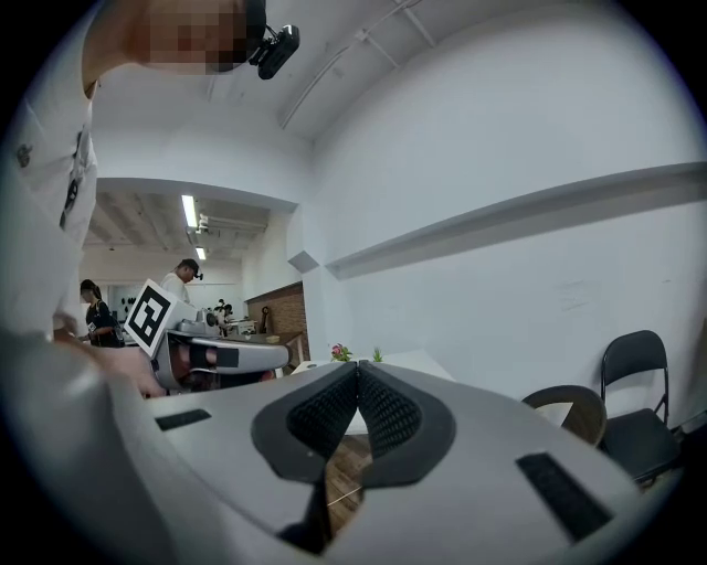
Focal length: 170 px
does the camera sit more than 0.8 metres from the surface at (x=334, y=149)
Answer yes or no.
yes
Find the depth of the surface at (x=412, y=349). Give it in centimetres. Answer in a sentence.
The surface at (x=412, y=349) appears at a camera distance of 103 centimetres.
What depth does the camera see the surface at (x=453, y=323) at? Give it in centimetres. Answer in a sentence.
The surface at (x=453, y=323) appears at a camera distance of 85 centimetres.
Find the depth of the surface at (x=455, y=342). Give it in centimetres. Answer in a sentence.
The surface at (x=455, y=342) is at a depth of 84 centimetres.
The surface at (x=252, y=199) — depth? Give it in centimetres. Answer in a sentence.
The estimated depth of the surface at (x=252, y=199) from the camera is 128 centimetres.
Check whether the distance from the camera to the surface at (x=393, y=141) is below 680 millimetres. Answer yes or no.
no
